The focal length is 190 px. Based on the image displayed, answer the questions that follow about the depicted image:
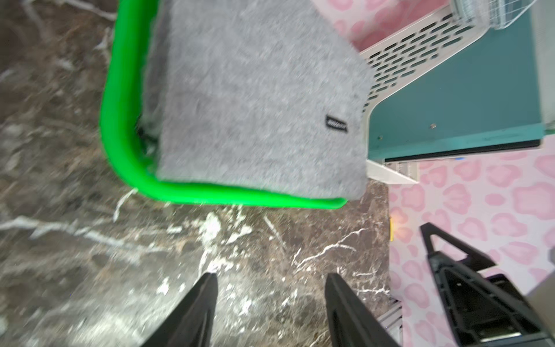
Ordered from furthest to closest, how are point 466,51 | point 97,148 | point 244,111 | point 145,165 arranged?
1. point 466,51
2. point 97,148
3. point 244,111
4. point 145,165

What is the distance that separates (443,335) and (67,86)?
1051 millimetres

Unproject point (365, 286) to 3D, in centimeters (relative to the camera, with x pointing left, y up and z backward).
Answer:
(-26.1, -29.9, -54.3)

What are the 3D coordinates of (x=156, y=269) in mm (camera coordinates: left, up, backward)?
(149, -117, -251)

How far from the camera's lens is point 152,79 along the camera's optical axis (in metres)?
0.17

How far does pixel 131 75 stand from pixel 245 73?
0.10 m

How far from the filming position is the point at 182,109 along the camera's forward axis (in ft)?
0.52

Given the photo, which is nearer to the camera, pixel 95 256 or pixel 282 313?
pixel 95 256

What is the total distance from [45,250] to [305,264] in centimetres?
38.3

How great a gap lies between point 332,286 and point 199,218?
0.24 m

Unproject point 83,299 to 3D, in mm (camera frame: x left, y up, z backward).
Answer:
(204, -128, -209)

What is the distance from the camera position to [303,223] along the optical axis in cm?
41.3

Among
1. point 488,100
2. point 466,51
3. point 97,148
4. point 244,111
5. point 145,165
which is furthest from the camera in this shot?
point 466,51

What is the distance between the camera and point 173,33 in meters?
0.14

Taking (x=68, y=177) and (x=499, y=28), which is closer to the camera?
(x=68, y=177)

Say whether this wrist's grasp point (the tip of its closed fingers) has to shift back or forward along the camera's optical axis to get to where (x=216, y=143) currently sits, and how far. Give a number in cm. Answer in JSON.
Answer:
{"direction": "forward", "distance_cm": 8.7}

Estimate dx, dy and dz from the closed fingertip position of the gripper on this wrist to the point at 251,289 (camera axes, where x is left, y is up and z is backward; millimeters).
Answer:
(36, -134, -234)

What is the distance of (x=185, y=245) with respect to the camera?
0.895ft

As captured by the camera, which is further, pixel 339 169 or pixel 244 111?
pixel 339 169

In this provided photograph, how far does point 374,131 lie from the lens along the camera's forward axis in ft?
1.36

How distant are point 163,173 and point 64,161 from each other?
14.7 cm

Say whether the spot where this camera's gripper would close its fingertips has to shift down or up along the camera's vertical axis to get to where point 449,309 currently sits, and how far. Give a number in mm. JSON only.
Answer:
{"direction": "down", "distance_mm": 76}

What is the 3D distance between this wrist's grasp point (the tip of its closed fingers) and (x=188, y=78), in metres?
0.15

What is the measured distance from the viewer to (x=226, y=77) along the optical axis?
7.13 inches

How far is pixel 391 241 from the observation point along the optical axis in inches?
29.70

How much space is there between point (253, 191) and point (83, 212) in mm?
187

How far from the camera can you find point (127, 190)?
0.24 m
